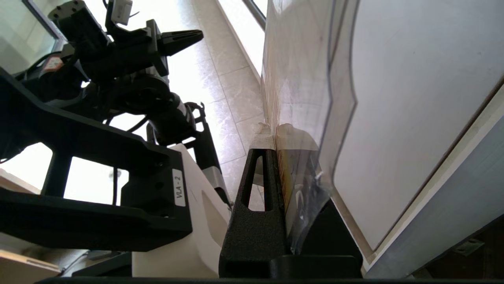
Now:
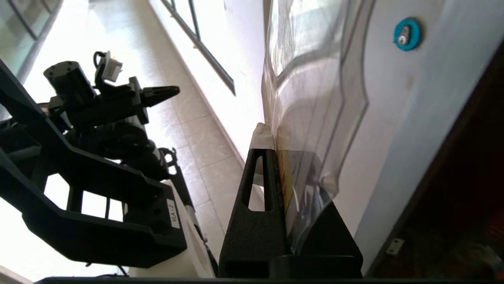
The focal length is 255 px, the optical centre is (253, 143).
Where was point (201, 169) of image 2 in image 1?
[237, 123]
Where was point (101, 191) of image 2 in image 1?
[94, 157]
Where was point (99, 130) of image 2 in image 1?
[117, 82]
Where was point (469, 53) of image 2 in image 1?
out of view
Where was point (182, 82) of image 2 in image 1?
[220, 31]
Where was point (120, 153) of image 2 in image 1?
[141, 108]
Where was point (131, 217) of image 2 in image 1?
[131, 189]
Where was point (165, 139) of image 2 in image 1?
[202, 91]
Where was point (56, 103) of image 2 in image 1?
[68, 51]
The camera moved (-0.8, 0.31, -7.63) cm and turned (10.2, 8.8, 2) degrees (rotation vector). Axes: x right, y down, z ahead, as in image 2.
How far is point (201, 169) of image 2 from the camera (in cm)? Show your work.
Same point in image 1: (237, 123)
Lens distortion: small
With the camera's turn undone = (237, 123) rotated by (-10.2, -8.8, -2) degrees = (197, 170)
Shift in x = 197 - 201 = -4 px, too small to triangulate
Depth: about 188.7 cm
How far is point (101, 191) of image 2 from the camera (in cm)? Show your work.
Same point in image 1: (94, 157)
Lens distortion: small
With the camera's turn undone = (94, 157) rotated by (-10.2, -8.8, -2) degrees = (29, 215)
Shift in x = 29 - 101 = -72 px
Pixels from centre = 29 - 253 = -224 px
Depth = (focal length * move right - pixels from centre * move ahead) / shift = (255 * (-0.8) - (-224) * (-7.63)) / (-72) = (-204 - 1709.12) / (-72) = -1913.12 / (-72) = 26.6 cm
